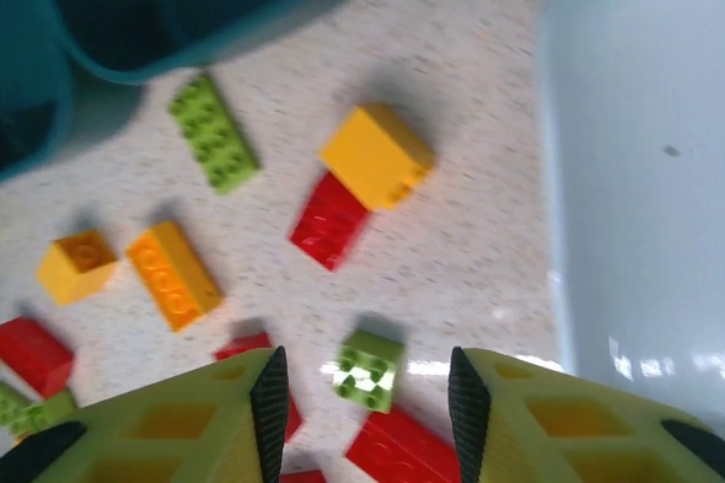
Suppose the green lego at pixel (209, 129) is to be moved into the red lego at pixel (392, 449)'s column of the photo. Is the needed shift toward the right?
Yes
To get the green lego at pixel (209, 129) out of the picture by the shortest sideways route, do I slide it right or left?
Left
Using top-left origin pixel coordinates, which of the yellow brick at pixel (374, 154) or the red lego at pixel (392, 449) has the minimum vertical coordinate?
The yellow brick
